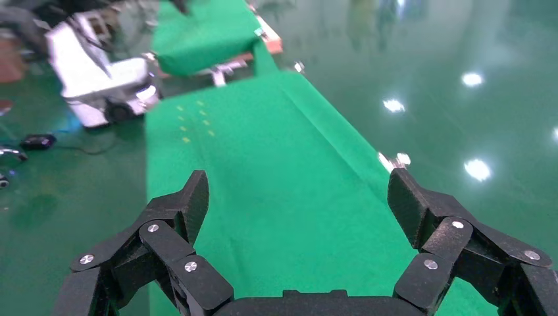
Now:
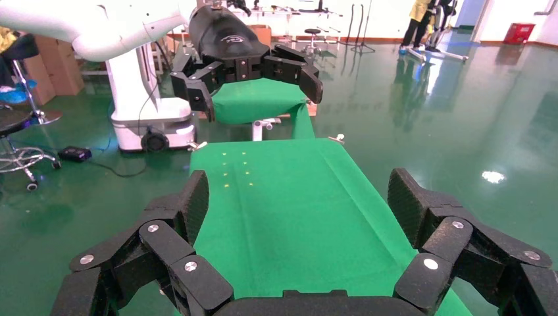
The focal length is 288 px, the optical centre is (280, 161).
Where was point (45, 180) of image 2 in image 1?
[15, 174]
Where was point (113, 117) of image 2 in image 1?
[64, 95]
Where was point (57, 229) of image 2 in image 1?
[41, 219]
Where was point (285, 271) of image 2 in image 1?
[255, 213]
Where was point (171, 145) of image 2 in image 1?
[136, 112]
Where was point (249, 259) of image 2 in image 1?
[218, 208]
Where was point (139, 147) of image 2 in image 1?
[103, 120]
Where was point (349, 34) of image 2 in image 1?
out of view
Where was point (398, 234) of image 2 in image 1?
[366, 154]
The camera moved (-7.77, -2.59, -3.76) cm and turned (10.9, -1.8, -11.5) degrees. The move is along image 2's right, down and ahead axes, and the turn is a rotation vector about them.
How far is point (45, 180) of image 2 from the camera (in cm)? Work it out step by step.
In image 1: (15, 174)
Lens distortion: small
Corrected for the turn = (15, 174) rotated by (-10.9, 1.8, 11.5) degrees = (26, 176)
Disparity in x = 26 - 45 = -19 px
Pixels from centre = 26 - 280 = -254 px
Depth = (focal length × move right - pixels from centre × move ahead) / disparity = (288 × (-7.77) - (-254) × (-3.76)) / (-19) = (-2237.76 - 955.04) / (-19) = -3192.8 / (-19) = 168.0 cm
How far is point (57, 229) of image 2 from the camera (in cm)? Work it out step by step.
In image 1: (41, 219)
Lens distortion: small
Corrected for the turn = (41, 219) rotated by (-10.9, 1.8, 11.5) degrees = (34, 226)
Disparity in x = 34 - 57 = -23 px
Pixels from centre = 34 - 280 = -246 px
Depth = (focal length × move right - pixels from centre × move ahead) / disparity = (288 × (-7.77) - (-246) × (-3.76)) / (-23) = (-2237.76 - 924.96) / (-23) = -3162.72 / (-23) = 137.5 cm
